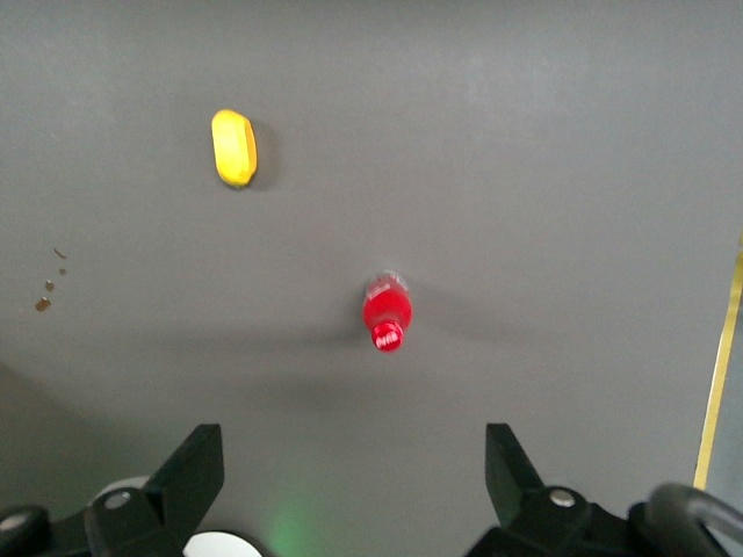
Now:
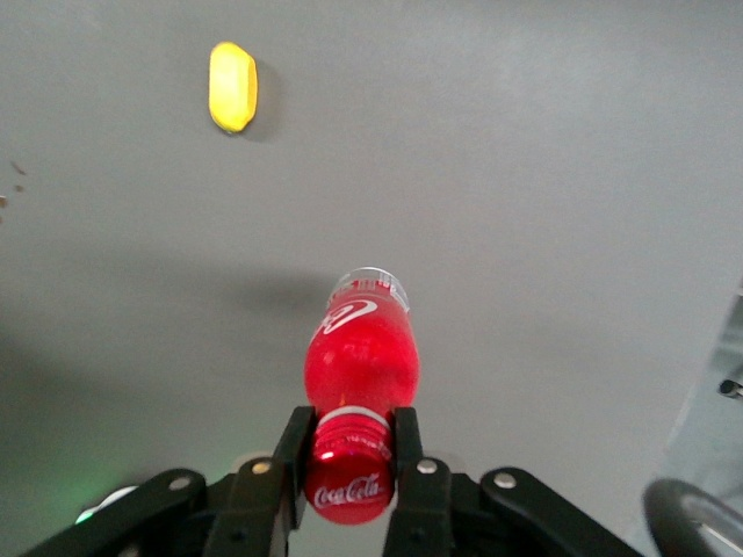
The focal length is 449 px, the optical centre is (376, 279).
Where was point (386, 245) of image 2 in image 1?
[394, 262]
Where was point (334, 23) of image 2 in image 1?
[313, 76]
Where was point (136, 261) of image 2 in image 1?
[172, 318]
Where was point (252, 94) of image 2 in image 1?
[252, 150]
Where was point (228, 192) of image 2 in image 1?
[244, 240]
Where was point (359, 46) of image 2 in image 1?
[338, 91]
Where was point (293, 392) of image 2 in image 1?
[333, 416]
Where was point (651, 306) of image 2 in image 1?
[656, 274]
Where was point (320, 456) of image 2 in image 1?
moved
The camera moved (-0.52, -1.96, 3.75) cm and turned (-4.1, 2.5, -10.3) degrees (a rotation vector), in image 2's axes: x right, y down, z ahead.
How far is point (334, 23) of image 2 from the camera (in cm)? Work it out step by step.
Same point in image 1: (313, 76)
Lens distortion: small
Corrected for the turn = (313, 76) rotated by (4.1, -2.5, 10.3) degrees = (332, 25)
Shift in x = 332 - 334 = -2 px, too small to triangulate
Depth by eye ≈ 45.8 cm
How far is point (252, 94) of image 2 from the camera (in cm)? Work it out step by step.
Same point in image 1: (252, 150)
Lens distortion: small
Corrected for the turn = (252, 150) rotated by (4.1, -2.5, 10.3) degrees = (256, 90)
Shift in x = 256 - 252 = 4 px, too small to triangulate
Depth by eye ≈ 45.4 cm
